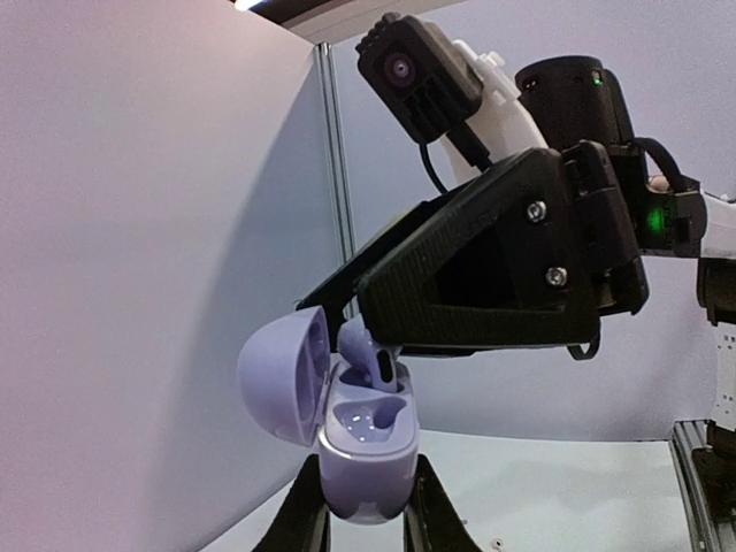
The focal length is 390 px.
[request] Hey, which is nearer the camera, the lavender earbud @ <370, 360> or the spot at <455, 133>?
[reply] The lavender earbud @ <370, 360>.
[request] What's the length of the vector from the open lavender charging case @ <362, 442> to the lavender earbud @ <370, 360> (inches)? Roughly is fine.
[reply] 1 in.
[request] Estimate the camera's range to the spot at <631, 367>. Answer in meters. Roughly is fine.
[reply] 0.64 m.
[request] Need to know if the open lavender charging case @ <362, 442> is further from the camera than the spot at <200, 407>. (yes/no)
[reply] No.
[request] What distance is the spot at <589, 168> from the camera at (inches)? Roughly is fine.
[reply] 5 in.
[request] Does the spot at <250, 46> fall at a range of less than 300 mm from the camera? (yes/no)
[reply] No.
